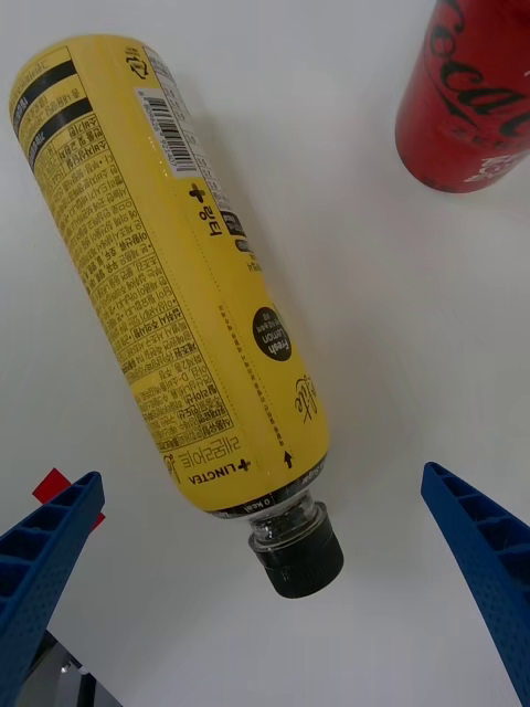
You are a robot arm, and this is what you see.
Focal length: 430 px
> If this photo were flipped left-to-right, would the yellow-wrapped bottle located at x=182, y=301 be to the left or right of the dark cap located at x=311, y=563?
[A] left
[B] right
B
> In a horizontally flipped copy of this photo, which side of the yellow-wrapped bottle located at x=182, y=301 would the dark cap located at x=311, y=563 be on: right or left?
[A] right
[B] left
B
